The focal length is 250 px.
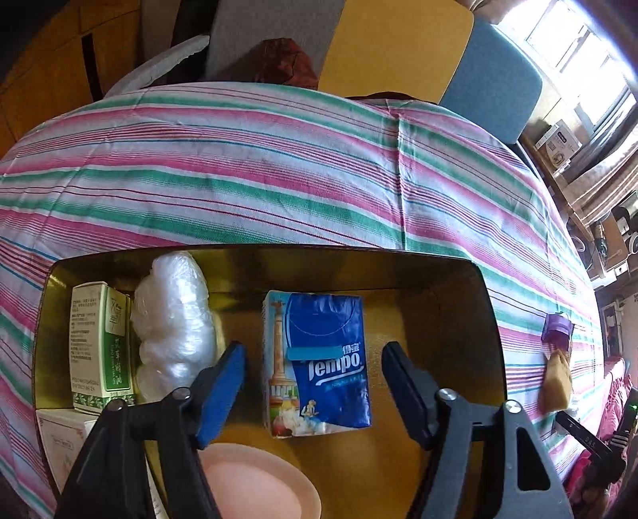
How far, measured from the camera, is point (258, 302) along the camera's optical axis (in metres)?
0.153

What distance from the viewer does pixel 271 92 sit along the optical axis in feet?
0.779

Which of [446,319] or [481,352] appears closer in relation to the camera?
[481,352]

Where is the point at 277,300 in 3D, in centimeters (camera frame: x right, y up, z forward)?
(-1.8, -1.1, 12.3)

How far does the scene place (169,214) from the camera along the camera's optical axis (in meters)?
0.162

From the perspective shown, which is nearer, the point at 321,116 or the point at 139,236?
the point at 139,236

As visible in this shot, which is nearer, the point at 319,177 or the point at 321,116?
the point at 319,177

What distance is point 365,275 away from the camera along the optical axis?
14.7 centimetres

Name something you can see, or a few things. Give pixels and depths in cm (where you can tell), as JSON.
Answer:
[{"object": "blue Tempo tissue pack", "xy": [319, 363], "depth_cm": 11.3}, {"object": "sponge", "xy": [556, 383]}, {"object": "gold-lined box", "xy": [474, 319], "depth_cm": 13.8}, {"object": "white carton", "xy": [60, 443]}]

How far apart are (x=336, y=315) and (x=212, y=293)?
0.080 metres

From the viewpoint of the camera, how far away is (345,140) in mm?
233

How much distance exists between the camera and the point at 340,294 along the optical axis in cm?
16.6

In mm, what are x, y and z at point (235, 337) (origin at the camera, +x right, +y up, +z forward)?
(-48, -36, 142)

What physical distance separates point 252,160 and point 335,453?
237 mm

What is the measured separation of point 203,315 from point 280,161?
0.157 m

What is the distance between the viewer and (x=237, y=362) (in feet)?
0.341

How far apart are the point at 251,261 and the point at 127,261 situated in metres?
0.069

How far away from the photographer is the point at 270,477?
0.083 m
